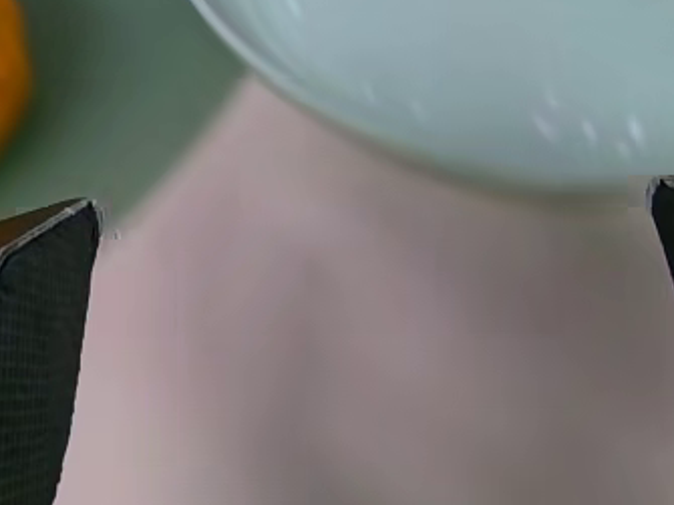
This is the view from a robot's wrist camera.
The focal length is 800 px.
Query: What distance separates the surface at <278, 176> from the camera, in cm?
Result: 18.6 cm
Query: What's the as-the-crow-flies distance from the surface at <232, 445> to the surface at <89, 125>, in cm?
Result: 8.6 cm
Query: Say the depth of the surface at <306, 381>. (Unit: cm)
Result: 16.3 cm
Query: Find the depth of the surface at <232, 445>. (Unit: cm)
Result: 15.4 cm
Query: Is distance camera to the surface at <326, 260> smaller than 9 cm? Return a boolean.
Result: False
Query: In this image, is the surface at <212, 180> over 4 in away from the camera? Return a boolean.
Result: True
